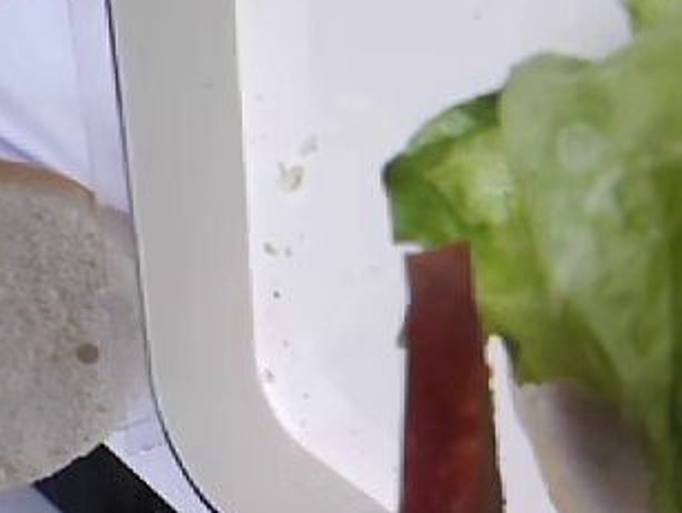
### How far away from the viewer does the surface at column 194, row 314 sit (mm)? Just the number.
260

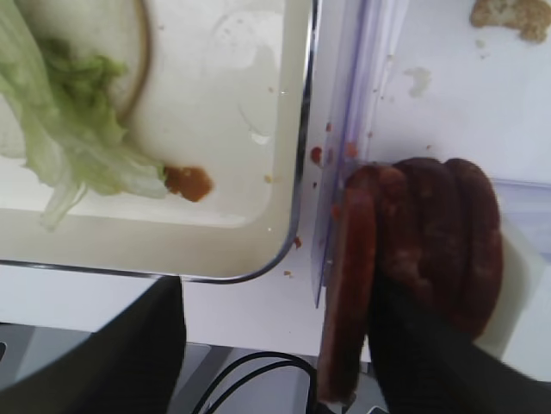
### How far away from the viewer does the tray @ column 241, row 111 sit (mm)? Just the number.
155

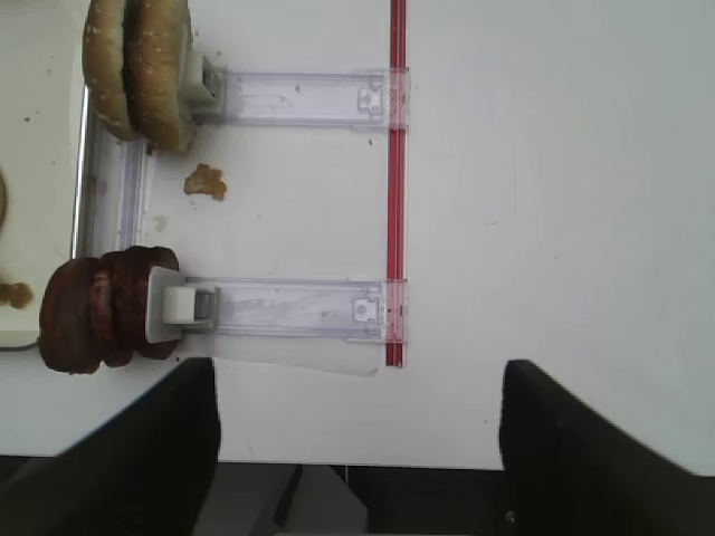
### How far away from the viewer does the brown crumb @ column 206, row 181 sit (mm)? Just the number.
341

